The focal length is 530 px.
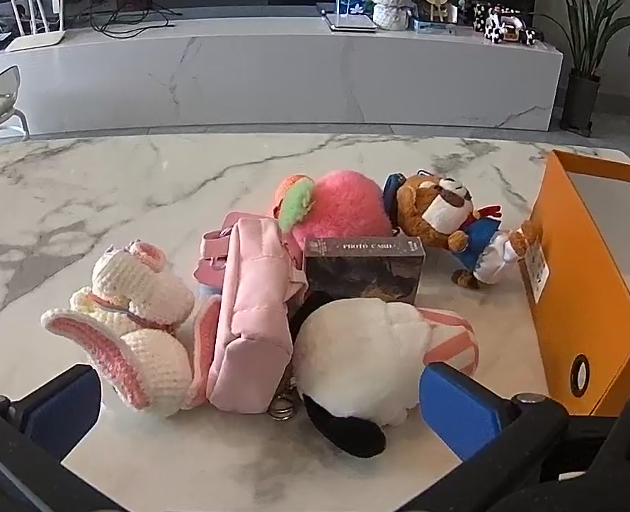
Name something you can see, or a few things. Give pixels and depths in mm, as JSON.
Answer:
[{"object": "brown bear plush", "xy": [455, 218], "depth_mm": 398}, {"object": "white-and-black plush", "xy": [359, 367], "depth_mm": 289}, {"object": "dark photo card box", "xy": [364, 268], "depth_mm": 372}, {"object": "crocheted bunny", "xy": [133, 331], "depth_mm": 307}, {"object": "pink peach plush", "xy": [342, 204], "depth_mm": 403}, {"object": "pink pouch", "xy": [253, 317], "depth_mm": 276}]

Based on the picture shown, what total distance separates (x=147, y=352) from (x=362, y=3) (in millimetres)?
1634

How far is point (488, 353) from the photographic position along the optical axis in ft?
1.218

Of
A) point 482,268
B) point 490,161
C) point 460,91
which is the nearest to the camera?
point 482,268

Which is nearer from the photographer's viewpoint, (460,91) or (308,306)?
(308,306)

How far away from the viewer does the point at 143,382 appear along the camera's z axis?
0.933ft

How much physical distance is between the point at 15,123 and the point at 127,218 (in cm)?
125.8

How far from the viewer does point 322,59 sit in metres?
1.528

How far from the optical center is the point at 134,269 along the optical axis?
313 millimetres

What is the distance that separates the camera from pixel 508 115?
1.691m

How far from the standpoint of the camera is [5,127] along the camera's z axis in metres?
1.410

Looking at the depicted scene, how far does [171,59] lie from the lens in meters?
1.470

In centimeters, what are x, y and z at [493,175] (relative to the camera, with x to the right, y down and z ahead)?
(21.2, -9.3, 59.4)

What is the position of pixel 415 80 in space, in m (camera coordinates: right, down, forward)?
(0.325, -0.551, 1.593)

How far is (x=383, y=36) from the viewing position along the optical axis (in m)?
1.501

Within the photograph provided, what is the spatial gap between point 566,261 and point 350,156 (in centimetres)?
32.4

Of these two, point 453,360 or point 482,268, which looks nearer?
point 453,360

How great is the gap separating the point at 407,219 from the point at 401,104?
1324mm
